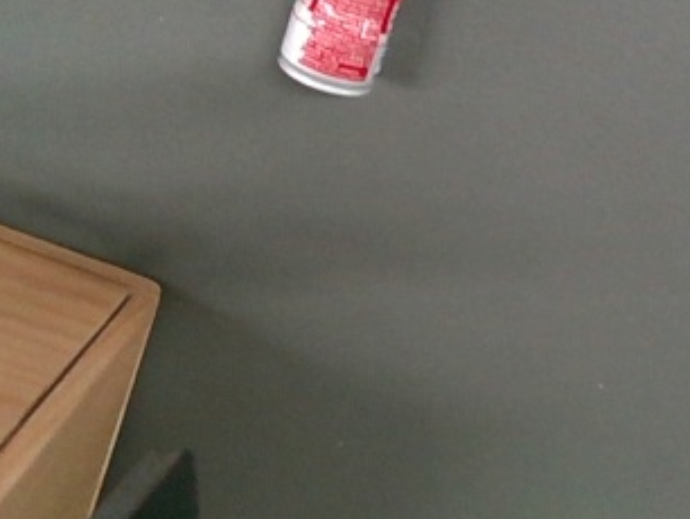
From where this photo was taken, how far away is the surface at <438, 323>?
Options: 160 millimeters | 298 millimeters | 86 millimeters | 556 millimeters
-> 556 millimeters
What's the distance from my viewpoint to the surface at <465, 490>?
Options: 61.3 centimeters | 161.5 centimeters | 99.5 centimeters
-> 61.3 centimeters
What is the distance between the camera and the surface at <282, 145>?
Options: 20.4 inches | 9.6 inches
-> 20.4 inches
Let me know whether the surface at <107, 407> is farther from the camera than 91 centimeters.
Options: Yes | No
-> No
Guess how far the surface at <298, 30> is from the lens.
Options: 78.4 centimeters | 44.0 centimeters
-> 44.0 centimeters
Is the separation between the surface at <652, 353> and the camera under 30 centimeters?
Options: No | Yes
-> No
